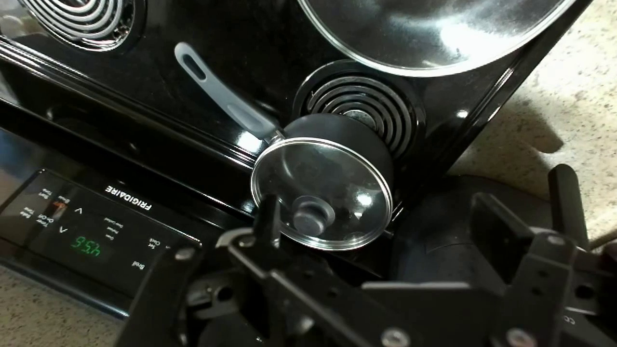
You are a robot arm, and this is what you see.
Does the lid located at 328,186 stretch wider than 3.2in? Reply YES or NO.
YES

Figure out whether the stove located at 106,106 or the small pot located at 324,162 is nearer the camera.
the small pot

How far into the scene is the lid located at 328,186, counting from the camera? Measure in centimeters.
47.1cm

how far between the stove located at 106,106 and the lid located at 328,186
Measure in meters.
0.404m

